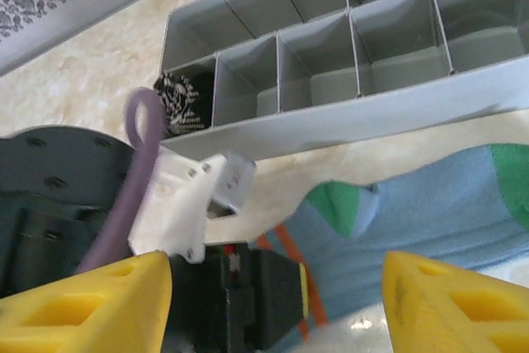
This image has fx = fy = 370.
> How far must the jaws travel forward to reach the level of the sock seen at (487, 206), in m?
0.135 metres
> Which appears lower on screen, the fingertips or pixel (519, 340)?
Pixel (519, 340)
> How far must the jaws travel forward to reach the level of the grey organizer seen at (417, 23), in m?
0.230 metres
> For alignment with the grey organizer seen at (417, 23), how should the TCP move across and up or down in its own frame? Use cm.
Right: 11.4 centimetres and up: 2.2 centimetres
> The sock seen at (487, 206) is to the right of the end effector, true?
Yes
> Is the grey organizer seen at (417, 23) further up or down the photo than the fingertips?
Up
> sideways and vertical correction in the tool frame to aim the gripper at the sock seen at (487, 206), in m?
Right: 0.147 metres and down: 0.084 metres
